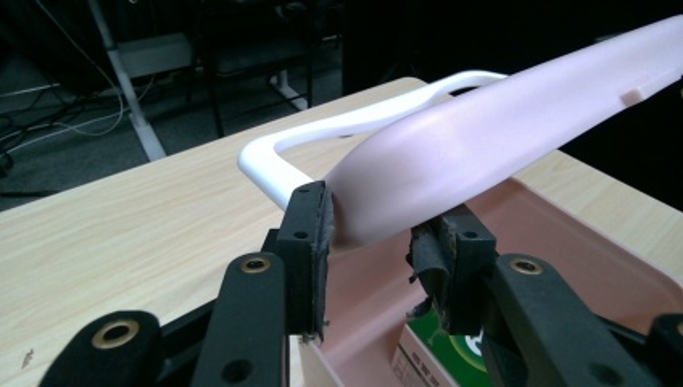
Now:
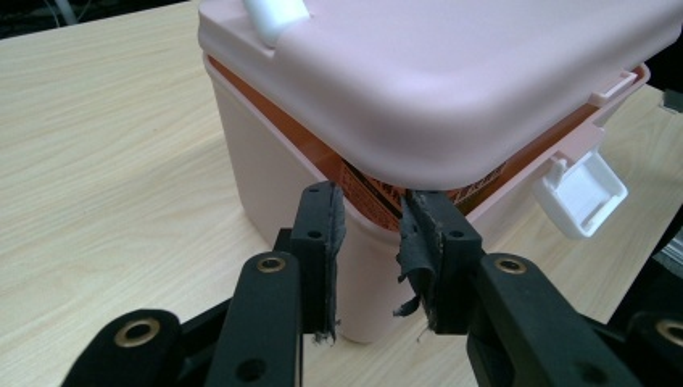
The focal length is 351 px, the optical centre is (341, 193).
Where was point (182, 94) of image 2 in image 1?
[245, 241]
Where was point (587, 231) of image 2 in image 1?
out of view
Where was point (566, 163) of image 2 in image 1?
out of view
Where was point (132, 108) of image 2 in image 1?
[202, 258]
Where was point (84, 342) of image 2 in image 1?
out of view
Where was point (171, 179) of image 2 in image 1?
hidden
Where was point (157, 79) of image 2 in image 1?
[222, 224]
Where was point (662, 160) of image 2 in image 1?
out of view
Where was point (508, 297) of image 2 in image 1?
on the gripper
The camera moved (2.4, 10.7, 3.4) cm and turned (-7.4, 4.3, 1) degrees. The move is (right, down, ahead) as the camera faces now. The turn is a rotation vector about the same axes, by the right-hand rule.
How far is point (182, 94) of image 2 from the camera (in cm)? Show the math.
Same point in image 1: (245, 241)
Lens distortion: small
Without the rotation = (245, 241) rotated by (7.4, -4.3, -1) degrees = (218, 198)
Parallax in y = 198 − 94 = 104 px
Pixels from centre = 198 − 193 = 5 px
Depth = (focal length × move down − pixels from centre × move ahead) / parallax = (351 × 10.7 − 5 × 3.4) / 104 = (3755.7 − 17) / 104 = 3738.7 / 104 = 35.9 cm
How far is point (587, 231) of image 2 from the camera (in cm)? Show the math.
Same point in image 1: out of view, so can't triangulate
Estimated depth ≈ 15.4 cm
